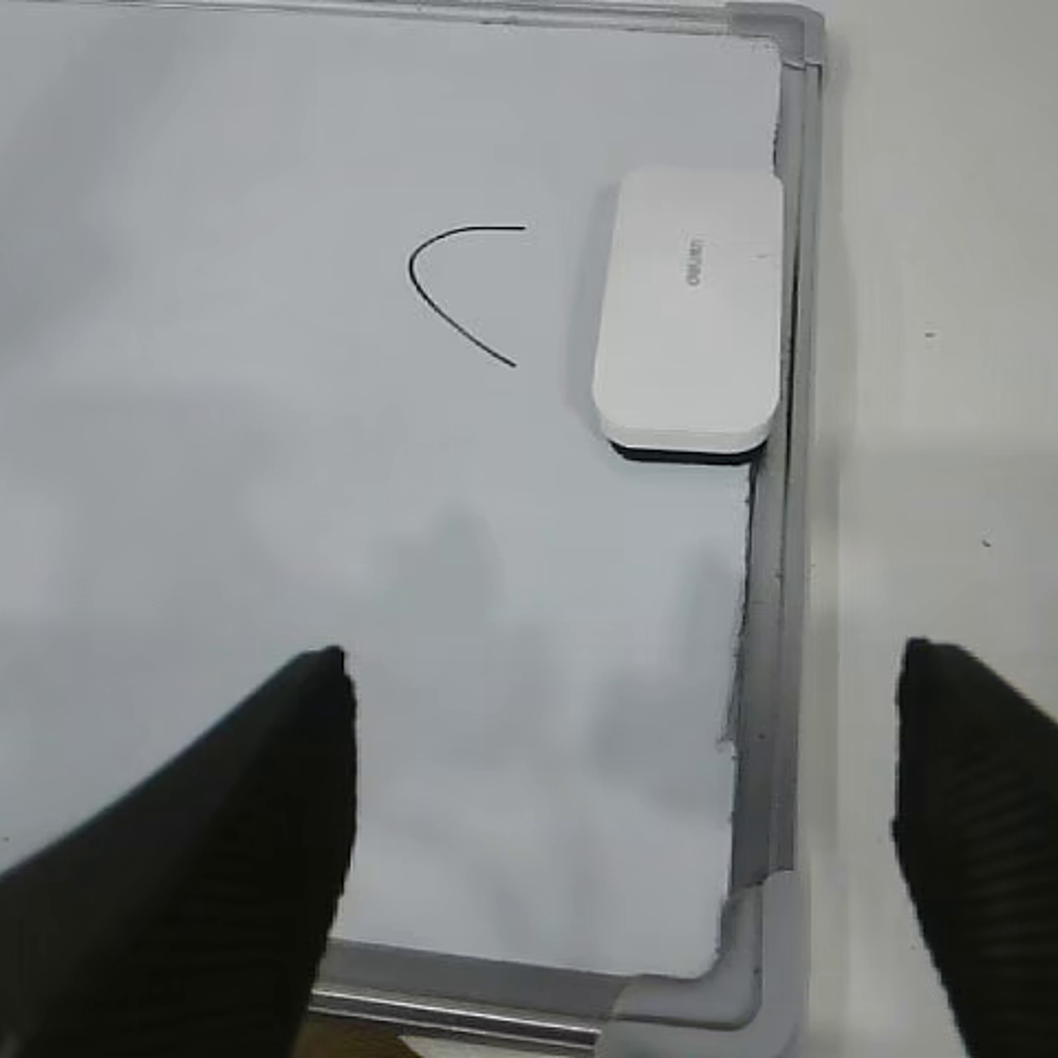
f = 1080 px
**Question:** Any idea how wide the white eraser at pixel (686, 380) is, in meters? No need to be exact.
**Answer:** It's about 0.06 meters across.

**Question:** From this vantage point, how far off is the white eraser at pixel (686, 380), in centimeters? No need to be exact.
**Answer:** 35 centimeters.

